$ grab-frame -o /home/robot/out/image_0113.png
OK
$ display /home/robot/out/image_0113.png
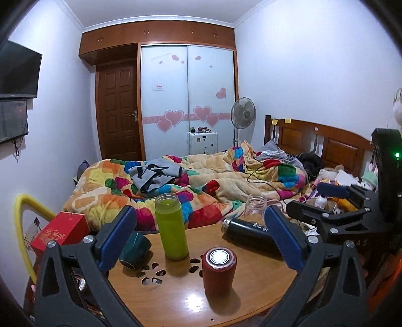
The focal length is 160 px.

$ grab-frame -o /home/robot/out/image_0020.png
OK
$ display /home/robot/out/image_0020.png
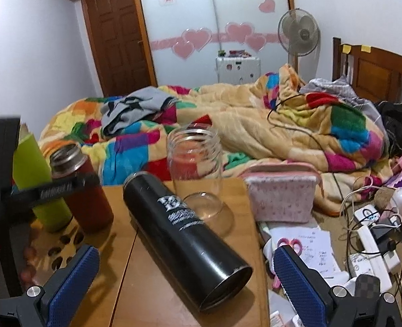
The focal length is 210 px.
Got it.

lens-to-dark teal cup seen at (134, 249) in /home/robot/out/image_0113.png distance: 12.3 inches
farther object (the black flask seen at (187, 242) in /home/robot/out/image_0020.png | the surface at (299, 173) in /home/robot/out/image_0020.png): the surface at (299, 173) in /home/robot/out/image_0020.png
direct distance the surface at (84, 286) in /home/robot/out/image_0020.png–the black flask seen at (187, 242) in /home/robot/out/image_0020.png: 4.4 inches
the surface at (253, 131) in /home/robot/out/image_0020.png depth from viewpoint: 23.5 inches
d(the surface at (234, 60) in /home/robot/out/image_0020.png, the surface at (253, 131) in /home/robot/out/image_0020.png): 48.1 inches
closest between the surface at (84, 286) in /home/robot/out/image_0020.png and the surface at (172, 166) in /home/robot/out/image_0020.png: the surface at (84, 286) in /home/robot/out/image_0020.png
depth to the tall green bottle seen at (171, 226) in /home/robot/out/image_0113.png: 12.4 inches
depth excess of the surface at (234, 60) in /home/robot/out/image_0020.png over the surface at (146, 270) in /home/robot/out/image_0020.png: 52.5 inches
